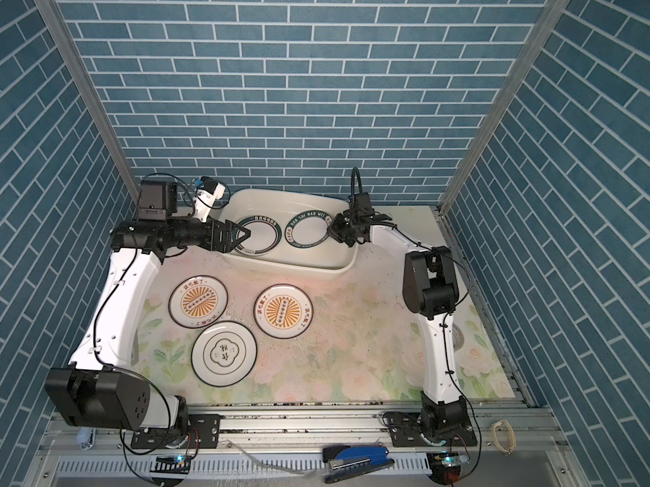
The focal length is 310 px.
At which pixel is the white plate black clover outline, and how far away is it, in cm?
(223, 353), 86.5 cm
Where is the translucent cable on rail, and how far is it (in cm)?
(254, 462), 71.5 cm
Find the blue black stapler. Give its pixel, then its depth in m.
(344, 461), 0.691 m
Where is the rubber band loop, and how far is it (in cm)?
(513, 441), 72.8 cm
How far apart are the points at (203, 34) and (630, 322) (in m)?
1.11
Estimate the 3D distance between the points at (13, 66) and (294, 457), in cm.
106.0
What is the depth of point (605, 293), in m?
0.64
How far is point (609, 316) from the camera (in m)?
0.64
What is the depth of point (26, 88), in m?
0.70
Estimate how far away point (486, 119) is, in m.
0.99
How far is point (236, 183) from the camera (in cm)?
119.1
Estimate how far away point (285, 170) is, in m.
1.14
